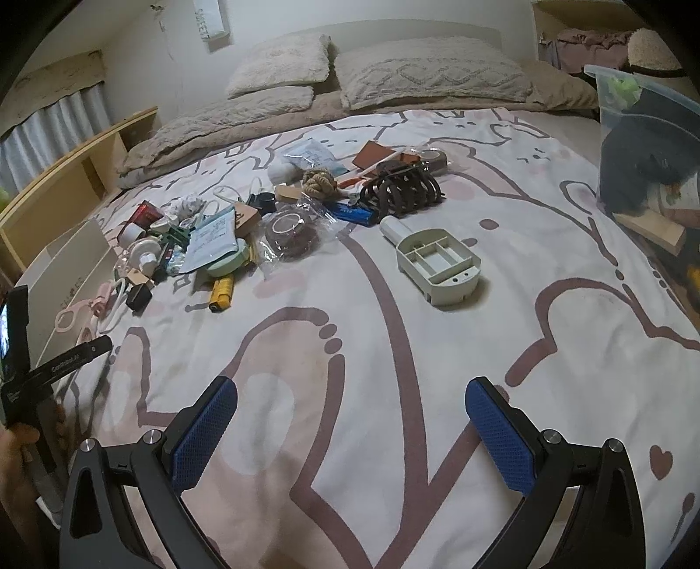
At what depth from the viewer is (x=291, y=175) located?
0.38 meters

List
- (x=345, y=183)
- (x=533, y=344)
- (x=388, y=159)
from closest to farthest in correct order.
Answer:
(x=533, y=344)
(x=388, y=159)
(x=345, y=183)

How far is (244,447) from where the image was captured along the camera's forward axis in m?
0.13

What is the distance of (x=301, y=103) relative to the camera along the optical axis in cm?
66.9

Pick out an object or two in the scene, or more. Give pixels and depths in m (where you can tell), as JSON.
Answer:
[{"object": "wooden shelf", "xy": [65, 192]}, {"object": "cream plastic holder", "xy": [438, 263], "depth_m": 0.196}, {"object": "clear bin", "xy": [647, 131]}]

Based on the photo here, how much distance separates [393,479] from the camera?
0.364 ft

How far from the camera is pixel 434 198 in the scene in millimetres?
272

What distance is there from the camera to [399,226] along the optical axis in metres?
0.23

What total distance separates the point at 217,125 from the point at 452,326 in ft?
3.08

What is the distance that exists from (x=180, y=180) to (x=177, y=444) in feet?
2.59

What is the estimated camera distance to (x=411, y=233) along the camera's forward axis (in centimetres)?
21.7

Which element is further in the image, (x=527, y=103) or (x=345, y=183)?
(x=527, y=103)

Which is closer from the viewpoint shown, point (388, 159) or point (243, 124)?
point (388, 159)

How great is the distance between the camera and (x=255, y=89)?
70.3cm

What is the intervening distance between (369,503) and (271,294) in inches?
6.72

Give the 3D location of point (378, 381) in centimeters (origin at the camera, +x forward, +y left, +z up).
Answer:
(15.0, -1.5, -4.6)

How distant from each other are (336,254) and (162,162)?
3.043 ft

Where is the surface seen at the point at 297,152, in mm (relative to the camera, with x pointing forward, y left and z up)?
(374, 86, 235)
